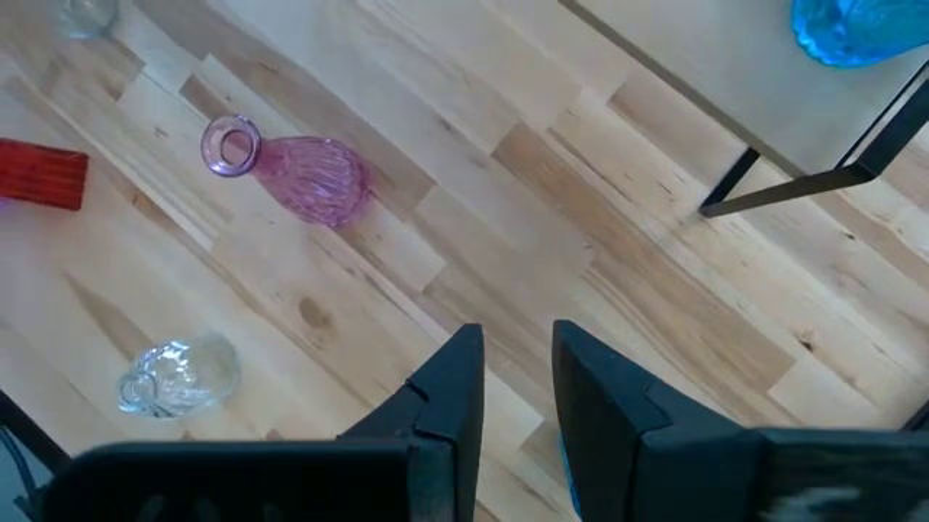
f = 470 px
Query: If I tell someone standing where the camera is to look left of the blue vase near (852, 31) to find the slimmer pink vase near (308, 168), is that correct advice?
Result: Yes.
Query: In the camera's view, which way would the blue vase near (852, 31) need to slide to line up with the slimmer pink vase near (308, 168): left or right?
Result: Left.
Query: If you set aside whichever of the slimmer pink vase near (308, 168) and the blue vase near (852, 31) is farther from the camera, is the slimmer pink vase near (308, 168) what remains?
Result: No.
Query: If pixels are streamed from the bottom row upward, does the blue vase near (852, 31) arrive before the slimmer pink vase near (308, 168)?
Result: No.
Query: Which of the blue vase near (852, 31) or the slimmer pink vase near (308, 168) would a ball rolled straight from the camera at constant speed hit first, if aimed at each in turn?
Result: The blue vase.
